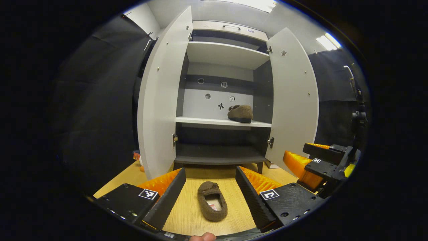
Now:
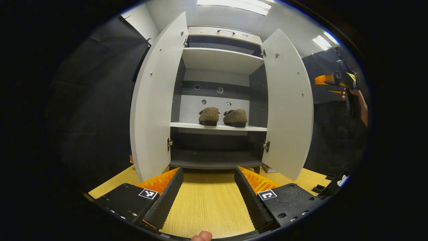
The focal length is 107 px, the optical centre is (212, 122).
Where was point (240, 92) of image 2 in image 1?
[244, 88]
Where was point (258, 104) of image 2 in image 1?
[262, 99]
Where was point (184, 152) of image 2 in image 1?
[188, 147]
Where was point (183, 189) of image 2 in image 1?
[187, 185]
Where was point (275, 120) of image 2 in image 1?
[280, 117]
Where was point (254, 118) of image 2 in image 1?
[257, 113]
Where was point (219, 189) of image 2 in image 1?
[223, 185]
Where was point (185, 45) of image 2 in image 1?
[190, 39]
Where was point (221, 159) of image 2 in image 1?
[225, 154]
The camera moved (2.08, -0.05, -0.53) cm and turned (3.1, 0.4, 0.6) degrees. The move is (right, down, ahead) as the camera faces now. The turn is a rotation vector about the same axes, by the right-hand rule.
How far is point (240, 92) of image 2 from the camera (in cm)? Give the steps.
In image 1: (244, 88)
Lens distortion: too large to triangulate
Depth by eye: about 70.2 cm
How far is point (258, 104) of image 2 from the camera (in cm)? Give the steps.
In image 1: (262, 99)
Lens distortion: too large to triangulate
Depth by eye: about 56.9 cm
